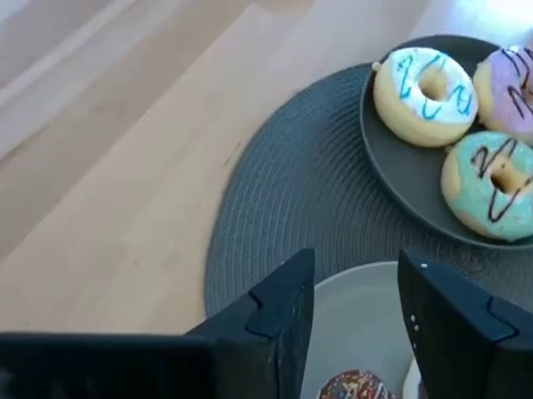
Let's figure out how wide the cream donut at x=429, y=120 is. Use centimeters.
Roughly 8.1 cm.
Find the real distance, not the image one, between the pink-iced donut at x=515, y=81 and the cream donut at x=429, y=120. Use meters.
Roughly 0.083 m.
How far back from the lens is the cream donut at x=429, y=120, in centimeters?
Roughly 25.8 cm.
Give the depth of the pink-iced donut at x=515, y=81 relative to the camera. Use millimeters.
Roughly 275 mm.
